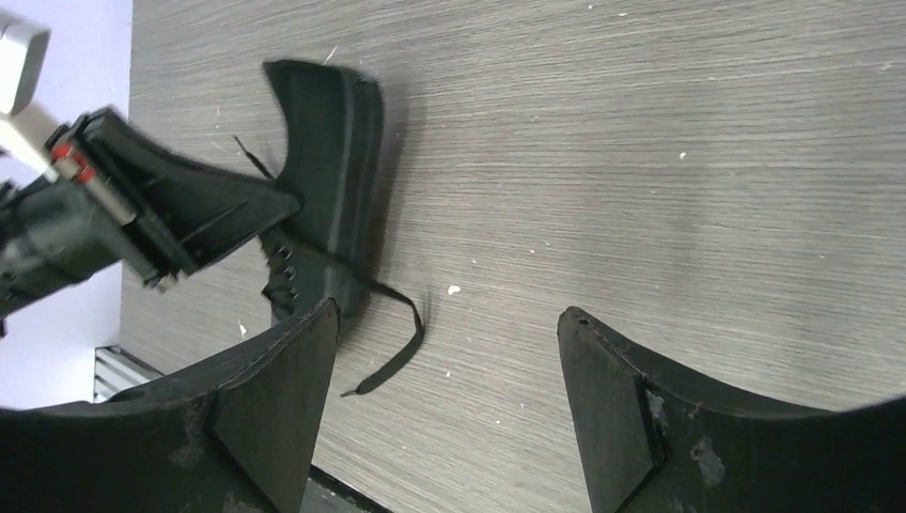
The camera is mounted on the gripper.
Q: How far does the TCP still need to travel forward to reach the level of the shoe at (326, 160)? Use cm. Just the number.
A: 17.0
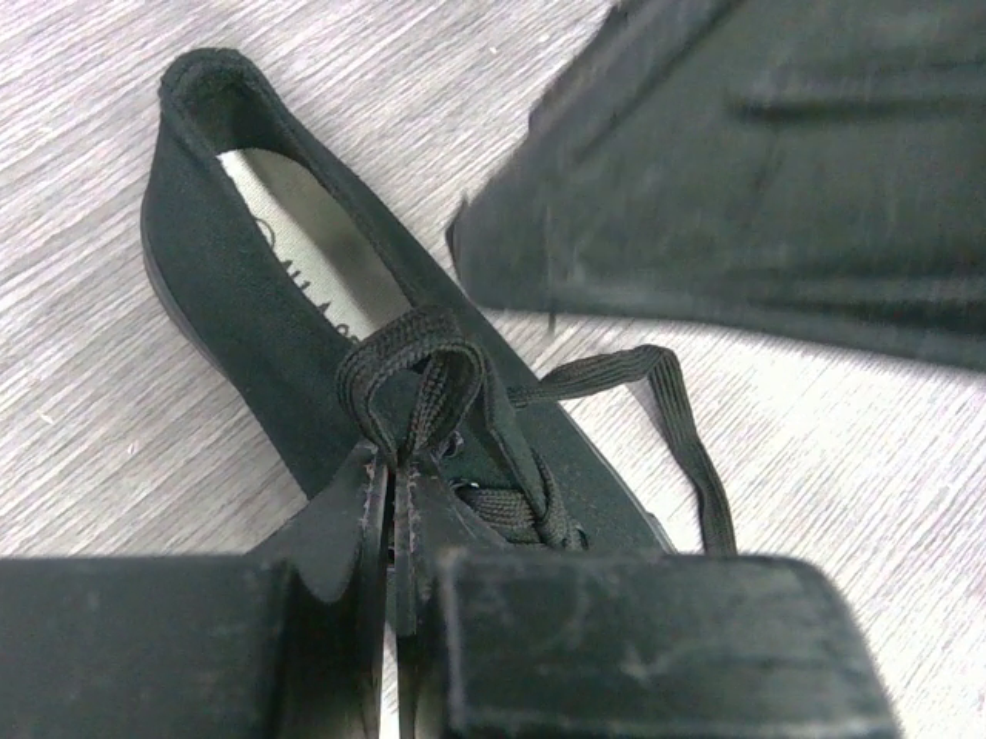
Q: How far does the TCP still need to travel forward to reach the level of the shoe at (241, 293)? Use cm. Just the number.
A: 3.3
